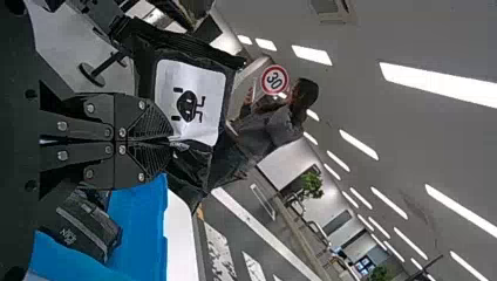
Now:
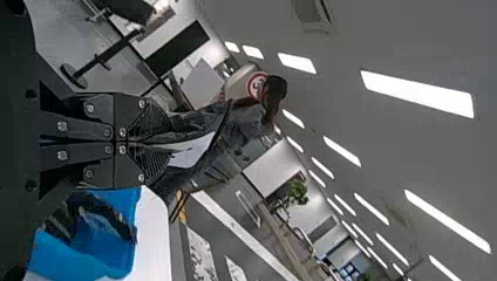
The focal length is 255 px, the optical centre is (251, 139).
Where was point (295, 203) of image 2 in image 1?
[310, 196]
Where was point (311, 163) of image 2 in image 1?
[326, 156]
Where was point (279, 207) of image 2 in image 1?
[294, 200]
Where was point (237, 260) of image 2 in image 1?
[253, 254]
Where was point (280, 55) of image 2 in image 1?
[294, 47]
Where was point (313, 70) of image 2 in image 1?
[329, 62]
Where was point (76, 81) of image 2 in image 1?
[94, 79]
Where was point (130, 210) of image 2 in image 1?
[159, 219]
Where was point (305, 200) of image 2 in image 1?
[320, 194]
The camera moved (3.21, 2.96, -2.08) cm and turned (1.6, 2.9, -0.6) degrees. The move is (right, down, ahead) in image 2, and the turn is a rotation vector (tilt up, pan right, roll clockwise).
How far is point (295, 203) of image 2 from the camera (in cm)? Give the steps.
Same point in image 1: (310, 196)
Lens distortion: small
Without the rotation = (310, 196) rotated by (-1.6, -2.9, 0.6) degrees = (296, 203)
Parallax in x = 296 − 295 = 1 px, too small to triangulate
Depth ≈ 861.9 cm
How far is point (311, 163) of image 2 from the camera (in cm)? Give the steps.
Same point in image 1: (326, 156)
Lens distortion: small
Without the rotation = (326, 156) rotated by (-1.6, -2.9, 0.6) degrees = (312, 164)
Parallax in x = 312 − 311 = 1 px, too small to triangulate
Depth ≈ 867.1 cm
